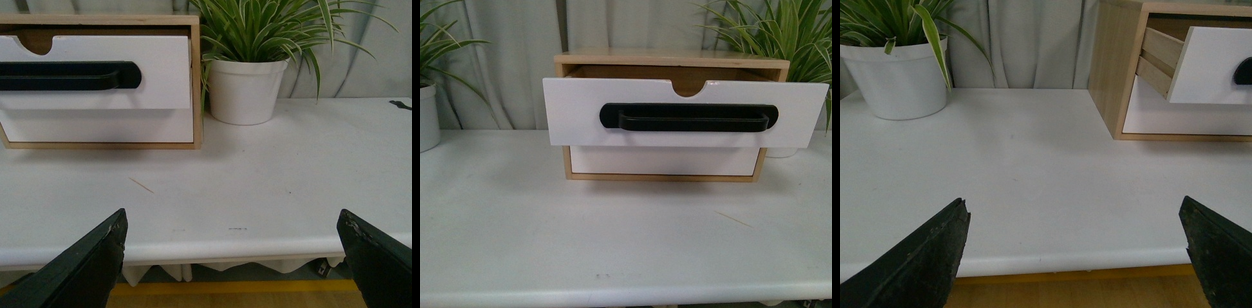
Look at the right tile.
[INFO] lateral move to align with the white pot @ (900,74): Left: 9.9 in
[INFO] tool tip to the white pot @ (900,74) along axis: 14.2 in
